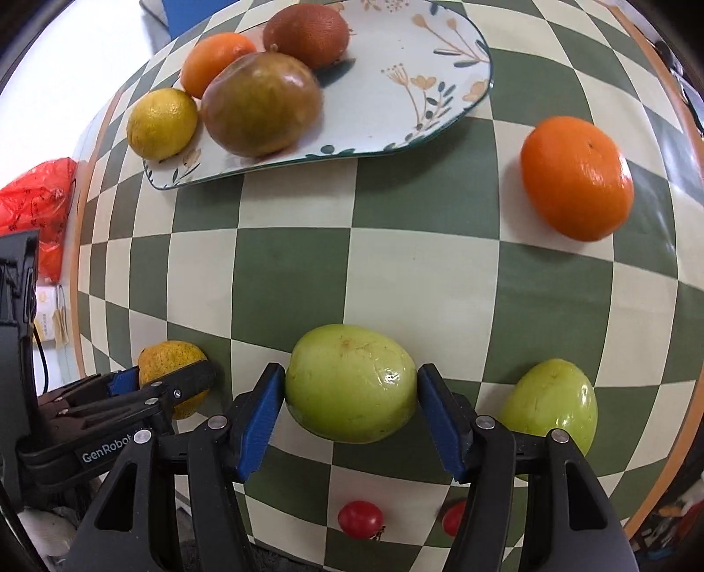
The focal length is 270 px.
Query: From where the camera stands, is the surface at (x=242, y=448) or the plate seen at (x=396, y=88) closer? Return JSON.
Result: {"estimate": "surface at (x=242, y=448)"}
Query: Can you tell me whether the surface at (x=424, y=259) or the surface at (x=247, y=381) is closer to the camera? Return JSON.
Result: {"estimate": "surface at (x=424, y=259)"}
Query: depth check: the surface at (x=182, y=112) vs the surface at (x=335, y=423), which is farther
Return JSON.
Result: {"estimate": "surface at (x=182, y=112)"}
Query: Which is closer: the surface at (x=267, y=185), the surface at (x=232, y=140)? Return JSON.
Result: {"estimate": "surface at (x=232, y=140)"}
